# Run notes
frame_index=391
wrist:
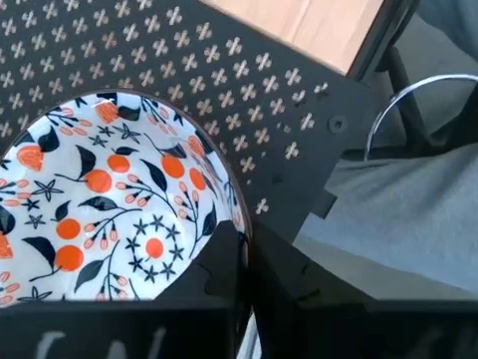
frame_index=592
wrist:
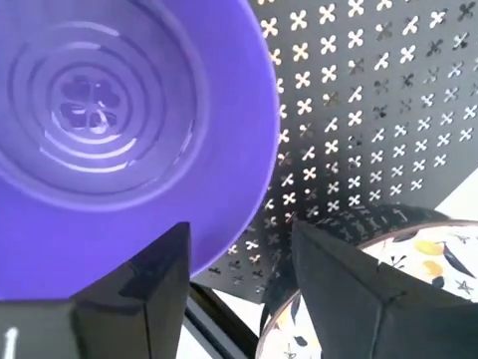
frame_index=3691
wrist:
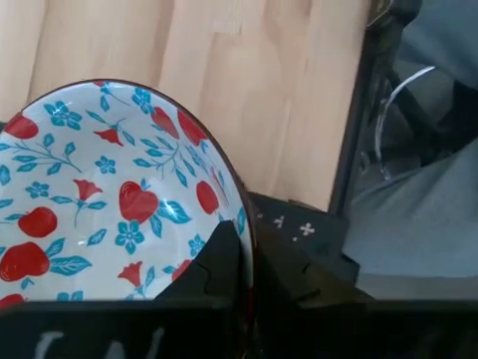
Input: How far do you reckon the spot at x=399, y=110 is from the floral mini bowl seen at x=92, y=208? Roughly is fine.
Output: 44in.
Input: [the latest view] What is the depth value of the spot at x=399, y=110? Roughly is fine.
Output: 42in.
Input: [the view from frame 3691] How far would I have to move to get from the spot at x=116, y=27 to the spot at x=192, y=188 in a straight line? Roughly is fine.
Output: 11in.
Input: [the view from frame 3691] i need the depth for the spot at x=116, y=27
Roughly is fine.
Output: 13in.
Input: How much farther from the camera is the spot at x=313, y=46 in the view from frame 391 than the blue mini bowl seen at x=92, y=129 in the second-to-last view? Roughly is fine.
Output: 5in.
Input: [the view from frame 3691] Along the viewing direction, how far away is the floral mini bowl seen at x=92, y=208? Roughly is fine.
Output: 6in.
